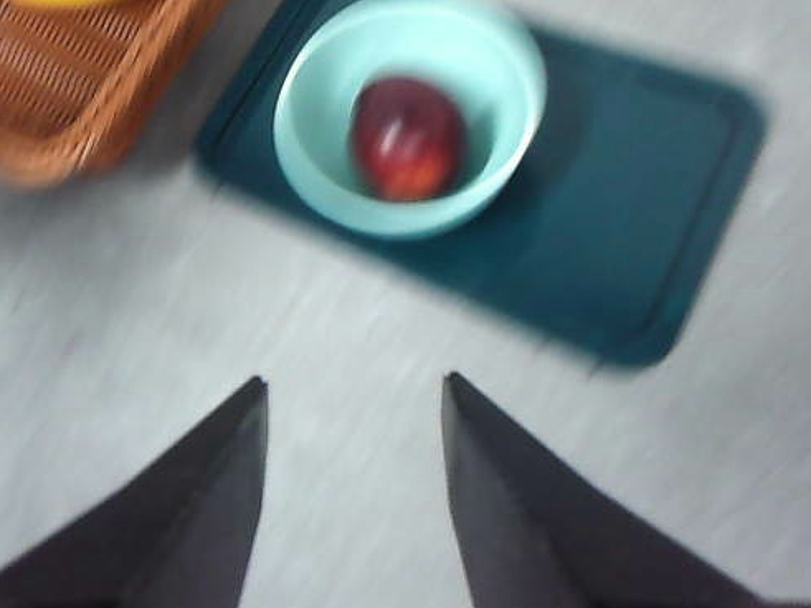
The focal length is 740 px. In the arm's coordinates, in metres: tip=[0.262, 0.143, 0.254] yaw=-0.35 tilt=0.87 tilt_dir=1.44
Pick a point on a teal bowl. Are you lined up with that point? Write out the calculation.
Teal bowl: at (308, 142)
Spot straight below the gripper: (482, 522)
Offset right in the picture ≈ -0.065 m
Offset up in the picture ≈ 0.165 m
Picture right, in the arm's axes = (cos(yaw), sin(yaw)) = (cos(-0.35), sin(-0.35)) = (0.939, -0.343)
Picture up, in the arm's axes = (-sin(yaw), cos(yaw)) = (0.343, 0.939)
Move = offset right · picture right + offset up · picture up = -0.065 · (0.939, -0.343) + 0.165 · (0.343, 0.939) = (-0.004, 0.177) m
New position = tip + move = (0.262, 0.143) + (-0.004, 0.177) = (0.258, 0.320) m
Length of the move = √((-0.004)² + 0.177²) = 0.177 m
Lined up (within 0.02 m)? 0.177 ≥ 0.02, so no
